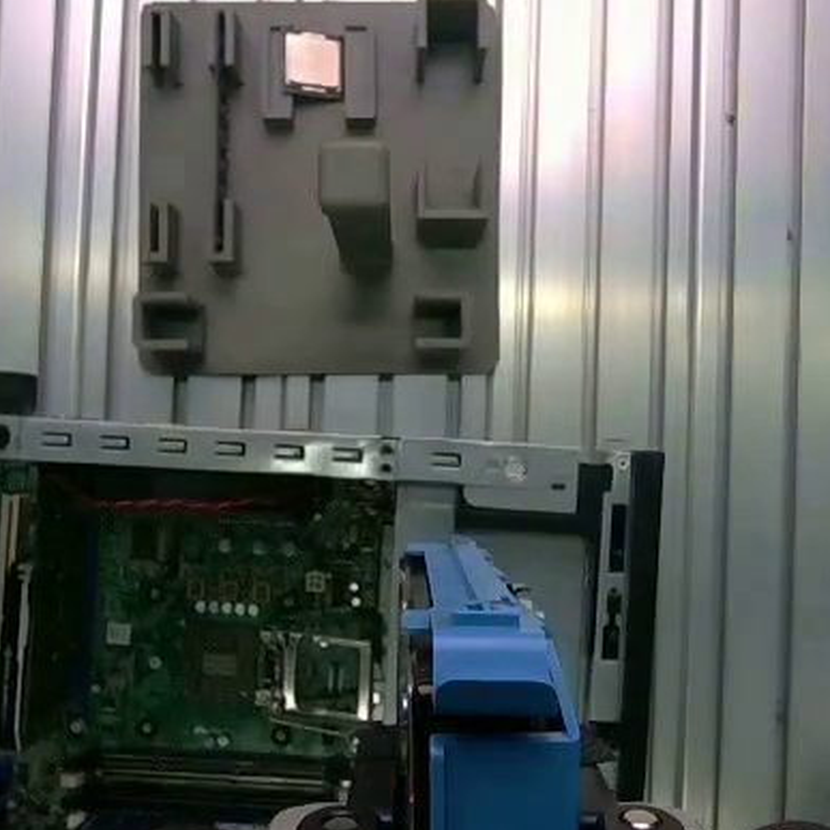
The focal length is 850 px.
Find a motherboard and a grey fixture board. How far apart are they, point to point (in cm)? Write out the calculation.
Motherboard: pixel (159, 655), depth ≈ 47.3 cm
Grey fixture board: pixel (361, 187), depth ≈ 35.4 cm
Offset across the image ≈ 25.5 cm
Depth offset = 47.3 - 35.4 = 11.9 cm
Total distance = √(offset across the image² + depth offset²) = √(25.5² + 11.9²) = 28.1 cm
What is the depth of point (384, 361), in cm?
49.3
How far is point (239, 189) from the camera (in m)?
0.492
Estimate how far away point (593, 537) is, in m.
0.334
